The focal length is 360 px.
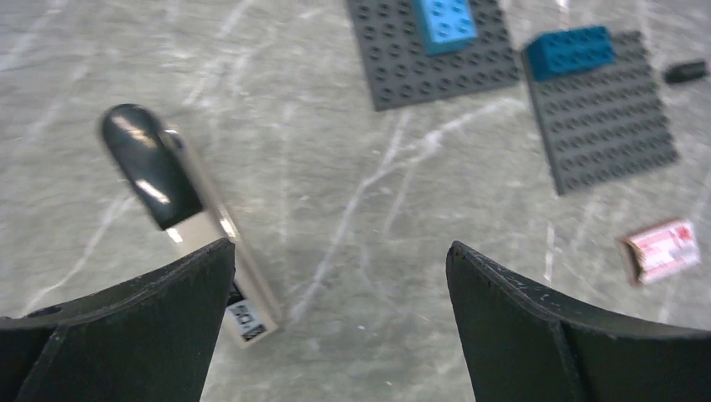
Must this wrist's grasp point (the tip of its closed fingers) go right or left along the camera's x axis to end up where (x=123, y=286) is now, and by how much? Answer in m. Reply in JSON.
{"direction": "left", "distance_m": 0.054}

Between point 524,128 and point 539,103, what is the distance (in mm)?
23

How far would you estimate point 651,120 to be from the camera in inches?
12.43

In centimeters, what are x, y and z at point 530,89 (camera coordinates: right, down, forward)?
(14.7, -9.5, 30.1)

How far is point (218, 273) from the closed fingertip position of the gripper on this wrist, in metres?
0.048

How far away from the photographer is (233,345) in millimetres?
235

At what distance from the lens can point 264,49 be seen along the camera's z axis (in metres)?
0.258

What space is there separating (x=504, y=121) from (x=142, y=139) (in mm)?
259

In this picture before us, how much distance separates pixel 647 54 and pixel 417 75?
227mm

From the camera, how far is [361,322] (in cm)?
25.4

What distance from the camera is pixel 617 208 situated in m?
0.313

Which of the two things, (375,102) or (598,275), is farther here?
(598,275)

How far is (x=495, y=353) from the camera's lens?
9.7 centimetres

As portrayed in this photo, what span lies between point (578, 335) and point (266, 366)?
0.218m

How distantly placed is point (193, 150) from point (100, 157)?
56 mm

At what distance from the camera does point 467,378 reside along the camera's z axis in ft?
0.877

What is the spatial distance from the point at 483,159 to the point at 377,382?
18.6 cm

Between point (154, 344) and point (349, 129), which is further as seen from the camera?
point (349, 129)

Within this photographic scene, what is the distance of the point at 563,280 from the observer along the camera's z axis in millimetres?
293

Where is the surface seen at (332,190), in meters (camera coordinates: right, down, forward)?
(-0.016, -0.009, 0.259)

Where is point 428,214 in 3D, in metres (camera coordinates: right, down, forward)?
(0.055, 0.009, 0.273)

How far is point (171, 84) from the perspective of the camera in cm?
24.2

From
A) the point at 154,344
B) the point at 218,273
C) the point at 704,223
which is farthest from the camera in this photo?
the point at 704,223

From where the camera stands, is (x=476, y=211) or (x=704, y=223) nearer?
(x=476, y=211)

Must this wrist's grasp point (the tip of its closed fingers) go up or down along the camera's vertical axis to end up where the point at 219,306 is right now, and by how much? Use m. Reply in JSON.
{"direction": "down", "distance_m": 0.020}

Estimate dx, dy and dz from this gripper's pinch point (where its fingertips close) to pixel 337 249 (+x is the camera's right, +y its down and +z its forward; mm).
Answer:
(-6, 15, 106)

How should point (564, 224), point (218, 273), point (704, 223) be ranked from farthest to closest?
point (704, 223), point (564, 224), point (218, 273)
